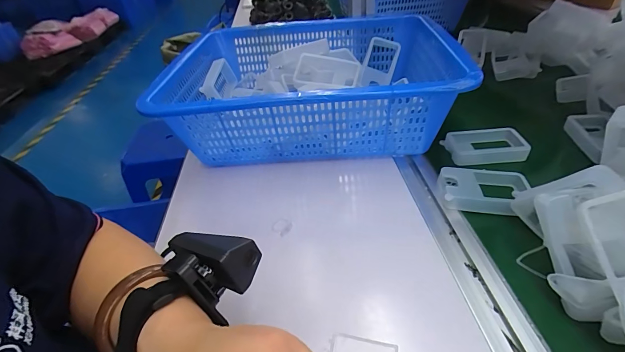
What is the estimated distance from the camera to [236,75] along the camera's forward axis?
1.937 feet

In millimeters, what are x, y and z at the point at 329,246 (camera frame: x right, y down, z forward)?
(25, 108, 477)

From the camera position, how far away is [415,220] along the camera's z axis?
0.42 m

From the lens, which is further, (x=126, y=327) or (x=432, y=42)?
(x=432, y=42)

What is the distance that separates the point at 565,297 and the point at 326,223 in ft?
0.94

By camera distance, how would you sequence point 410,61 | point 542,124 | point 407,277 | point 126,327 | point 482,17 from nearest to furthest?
point 126,327 < point 407,277 < point 410,61 < point 542,124 < point 482,17

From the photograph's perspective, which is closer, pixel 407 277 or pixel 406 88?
pixel 406 88

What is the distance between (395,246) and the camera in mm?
442

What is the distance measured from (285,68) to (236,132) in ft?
0.70

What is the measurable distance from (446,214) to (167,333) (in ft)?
0.96

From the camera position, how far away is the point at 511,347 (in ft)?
0.81

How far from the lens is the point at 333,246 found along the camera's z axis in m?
0.47

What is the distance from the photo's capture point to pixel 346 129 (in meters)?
0.38

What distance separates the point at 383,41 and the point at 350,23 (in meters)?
0.07

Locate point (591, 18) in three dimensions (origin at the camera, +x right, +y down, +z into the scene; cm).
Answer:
(49.6, -28.1, 55.6)

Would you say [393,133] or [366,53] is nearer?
[393,133]

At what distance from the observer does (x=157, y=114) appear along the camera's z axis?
1.149 feet

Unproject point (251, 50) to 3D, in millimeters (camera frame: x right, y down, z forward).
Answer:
(-114, -235, 585)

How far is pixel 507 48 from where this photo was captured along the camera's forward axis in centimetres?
64.8

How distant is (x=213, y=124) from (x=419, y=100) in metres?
0.24

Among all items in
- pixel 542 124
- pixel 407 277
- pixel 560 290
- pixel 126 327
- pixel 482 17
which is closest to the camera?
pixel 126 327

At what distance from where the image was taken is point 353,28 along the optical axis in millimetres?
564

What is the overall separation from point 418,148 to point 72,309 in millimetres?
386
